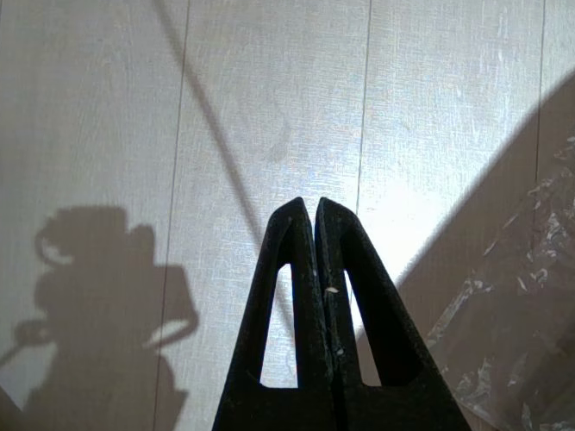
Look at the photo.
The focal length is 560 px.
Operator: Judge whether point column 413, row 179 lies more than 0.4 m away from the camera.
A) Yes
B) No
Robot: A)
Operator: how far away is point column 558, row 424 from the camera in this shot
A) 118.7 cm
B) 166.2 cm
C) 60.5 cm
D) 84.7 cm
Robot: C)
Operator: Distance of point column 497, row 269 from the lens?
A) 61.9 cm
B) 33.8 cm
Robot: A)
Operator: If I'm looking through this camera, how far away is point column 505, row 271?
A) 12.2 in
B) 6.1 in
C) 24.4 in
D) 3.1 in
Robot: C)
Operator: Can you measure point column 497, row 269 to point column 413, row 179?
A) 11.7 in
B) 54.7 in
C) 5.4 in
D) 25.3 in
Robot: C)
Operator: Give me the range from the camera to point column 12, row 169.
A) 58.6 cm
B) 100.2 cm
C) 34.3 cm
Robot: A)
